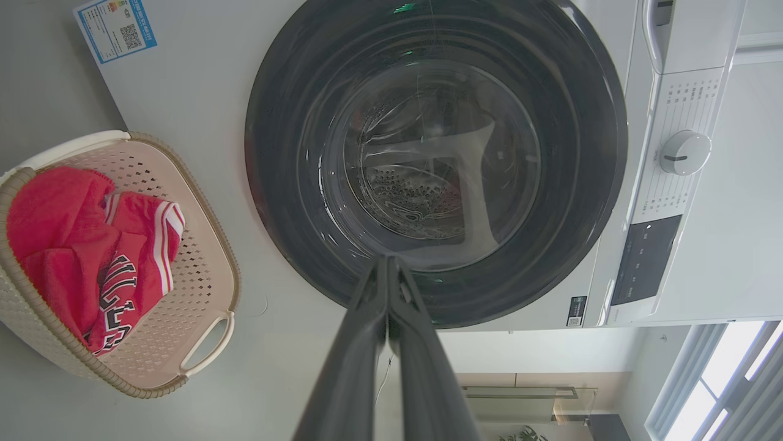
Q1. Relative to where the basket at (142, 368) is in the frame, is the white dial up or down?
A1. Up.

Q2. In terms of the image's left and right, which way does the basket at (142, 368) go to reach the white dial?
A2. Right.

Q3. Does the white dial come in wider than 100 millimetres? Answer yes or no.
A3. No.

